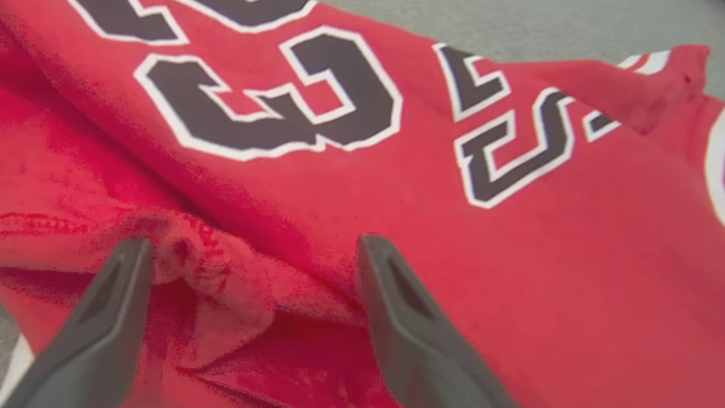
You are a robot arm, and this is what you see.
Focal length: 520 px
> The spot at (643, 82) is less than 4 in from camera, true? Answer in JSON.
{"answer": false}
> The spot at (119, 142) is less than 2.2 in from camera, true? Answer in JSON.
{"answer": false}
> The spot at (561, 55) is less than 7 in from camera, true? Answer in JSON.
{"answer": false}
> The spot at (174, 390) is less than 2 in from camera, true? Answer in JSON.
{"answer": false}
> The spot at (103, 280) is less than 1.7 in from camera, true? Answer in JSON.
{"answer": false}
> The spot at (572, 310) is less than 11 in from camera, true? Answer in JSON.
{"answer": true}
